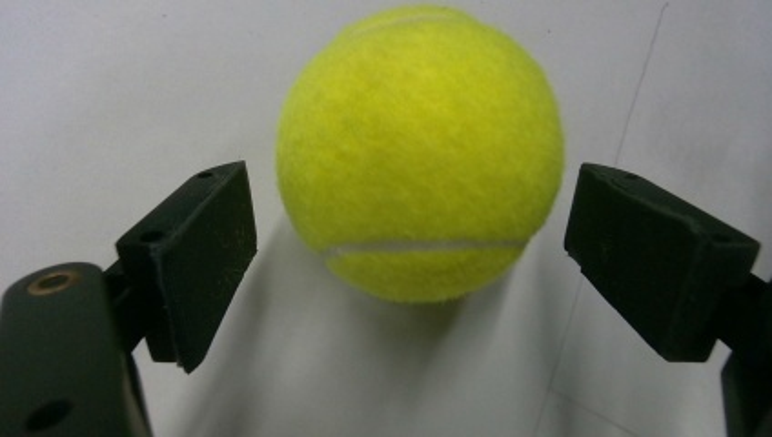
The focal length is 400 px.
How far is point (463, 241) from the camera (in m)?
0.072
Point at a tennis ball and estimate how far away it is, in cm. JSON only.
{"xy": [419, 144], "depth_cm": 6.7}
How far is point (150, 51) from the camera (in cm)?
13.9
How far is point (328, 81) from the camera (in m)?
0.073
